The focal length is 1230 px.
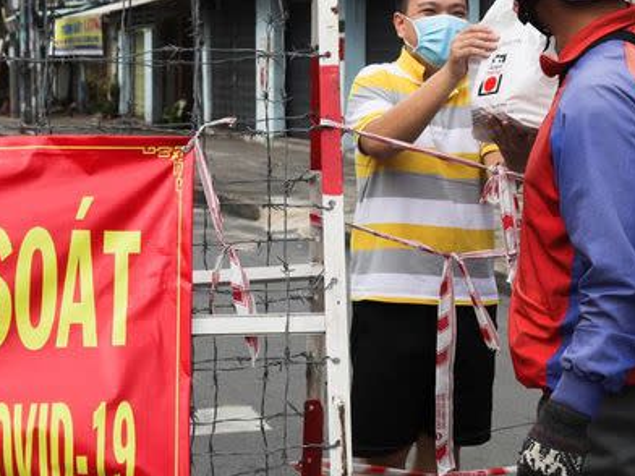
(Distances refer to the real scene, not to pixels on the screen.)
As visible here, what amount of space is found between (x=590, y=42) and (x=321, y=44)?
2.58 feet

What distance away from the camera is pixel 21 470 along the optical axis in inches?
116

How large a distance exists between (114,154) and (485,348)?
4.26 feet

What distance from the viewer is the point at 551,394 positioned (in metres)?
2.42

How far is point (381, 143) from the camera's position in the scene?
3449 mm

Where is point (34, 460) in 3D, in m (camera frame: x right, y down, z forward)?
(-0.65, 0.51, 2.94)

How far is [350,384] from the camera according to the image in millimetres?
3338

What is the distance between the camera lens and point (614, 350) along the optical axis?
2.28 m

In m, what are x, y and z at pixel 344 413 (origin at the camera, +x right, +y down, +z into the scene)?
(0.07, 0.43, 3.04)

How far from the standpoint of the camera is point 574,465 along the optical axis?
2.33 meters

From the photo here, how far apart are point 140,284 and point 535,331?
997 millimetres

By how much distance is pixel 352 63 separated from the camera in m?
22.2

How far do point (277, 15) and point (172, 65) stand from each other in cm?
37

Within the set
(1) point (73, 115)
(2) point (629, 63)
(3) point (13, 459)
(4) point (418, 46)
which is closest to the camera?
(2) point (629, 63)

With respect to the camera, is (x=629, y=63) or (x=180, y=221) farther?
(x=180, y=221)

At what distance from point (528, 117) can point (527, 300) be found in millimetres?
737

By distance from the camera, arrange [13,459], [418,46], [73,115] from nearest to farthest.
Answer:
[13,459] → [418,46] → [73,115]

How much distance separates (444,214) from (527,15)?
40.7 inches

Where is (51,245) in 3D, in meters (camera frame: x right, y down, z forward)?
(-0.63, 0.02, 2.98)

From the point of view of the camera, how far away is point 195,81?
3153mm

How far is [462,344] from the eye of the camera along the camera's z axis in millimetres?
3633

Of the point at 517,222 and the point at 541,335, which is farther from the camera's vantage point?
the point at 517,222

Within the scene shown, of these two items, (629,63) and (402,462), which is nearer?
(629,63)
